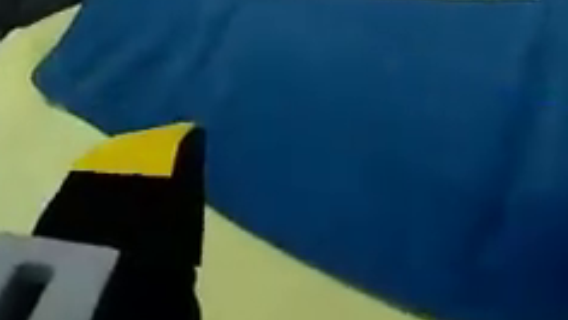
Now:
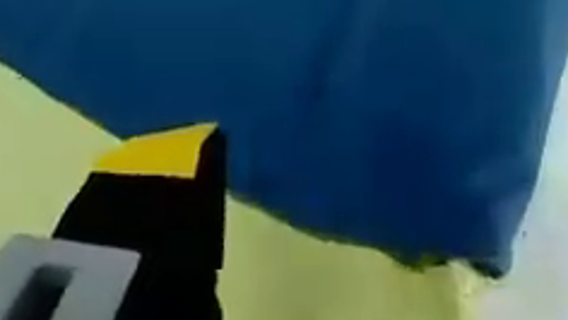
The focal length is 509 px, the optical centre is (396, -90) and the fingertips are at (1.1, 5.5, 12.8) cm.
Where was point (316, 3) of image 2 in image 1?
[484, 105]
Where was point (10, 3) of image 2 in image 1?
[111, 64]
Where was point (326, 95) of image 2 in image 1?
[504, 209]
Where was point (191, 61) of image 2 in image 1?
[346, 160]
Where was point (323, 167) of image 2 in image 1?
[505, 280]
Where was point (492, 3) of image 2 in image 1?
out of view
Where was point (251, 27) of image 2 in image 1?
[417, 128]
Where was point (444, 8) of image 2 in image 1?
out of view
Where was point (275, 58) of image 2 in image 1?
[447, 165]
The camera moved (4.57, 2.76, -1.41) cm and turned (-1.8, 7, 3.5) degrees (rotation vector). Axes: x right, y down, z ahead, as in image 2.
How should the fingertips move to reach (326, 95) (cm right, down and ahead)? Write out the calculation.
Match in image 1: (504, 209)
Lens distortion: too large to triangulate
Depth by eye ≈ 15.7 cm
Right of the camera ≈ -2.3 cm
Down from the camera ≈ 6.0 cm
From the fingertips = (right, down, depth) - fingertips = (-2.3, 6.0, 15.7) - (1.1, 5.5, 12.8) = (-3.4, 0.5, 2.9) cm
Would closing now pinch that exact spot? no
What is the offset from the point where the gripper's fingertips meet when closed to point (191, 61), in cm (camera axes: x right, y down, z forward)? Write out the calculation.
Match in image 1: (346, 160)
Lens distortion: too large to triangulate
Depth by eye ≈ 17.1 cm
Right of the camera ≈ -7.6 cm
Down from the camera ≈ 5.6 cm
From the fingertips = (right, down, depth) - fingertips = (-7.6, 5.6, 17.1) - (1.1, 5.5, 12.8) = (-8.7, 0.1, 4.3) cm
Would closing now pinch that exact spot? no
